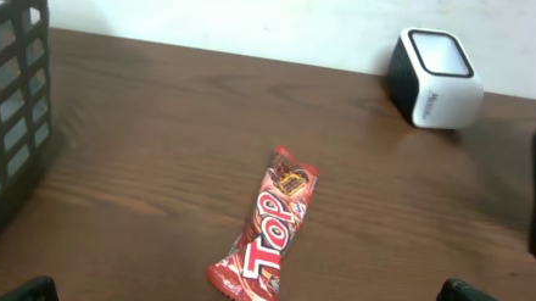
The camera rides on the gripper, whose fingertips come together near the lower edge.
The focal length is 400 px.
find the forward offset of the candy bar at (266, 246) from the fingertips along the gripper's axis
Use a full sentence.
For the fingertips to be even with the candy bar at (266, 246), the arm must advance 15.6 centimeters.
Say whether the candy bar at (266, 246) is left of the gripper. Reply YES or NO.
NO
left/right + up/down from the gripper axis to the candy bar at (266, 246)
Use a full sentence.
The in-plane displacement from the gripper axis to the candy bar at (266, 246) amounts to 1.6 centimeters right and 10.8 centimeters down.
